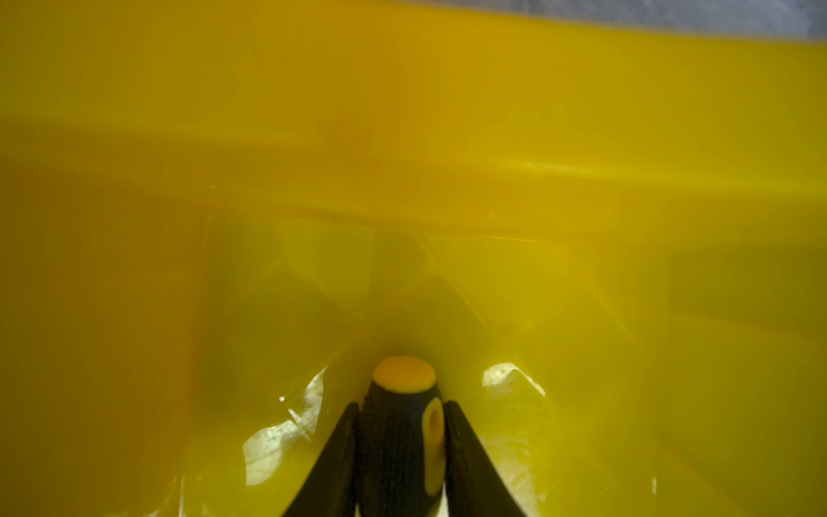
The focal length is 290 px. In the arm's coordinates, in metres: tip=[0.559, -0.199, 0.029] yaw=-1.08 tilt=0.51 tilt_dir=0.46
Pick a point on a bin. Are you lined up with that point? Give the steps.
Bin: pixel (323, 241)
Where the gripper would land: (404, 421)
Error right in the picture ~ -0.027 m
Error up in the picture ~ 0.055 m
Picture right, in the arm's axes = (cos(yaw), sin(yaw)) = (cos(-1.08), sin(-1.08)) = (0.471, -0.882)
Picture up, in the arm's axes = (-sin(yaw), cos(yaw)) = (0.882, 0.471)
Move = error right * picture right + error up * picture up = -0.027 * (0.471, -0.882) + 0.055 * (0.882, 0.471) = (0.036, 0.050) m
New position = tip + move = (0.559, -0.199) + (0.036, 0.050) = (0.595, -0.149) m
Length of the move = sqrt(0.036**2 + 0.050**2) = 0.062 m
Lined up (within 0.02 m)? 0.062 >= 0.02, so no
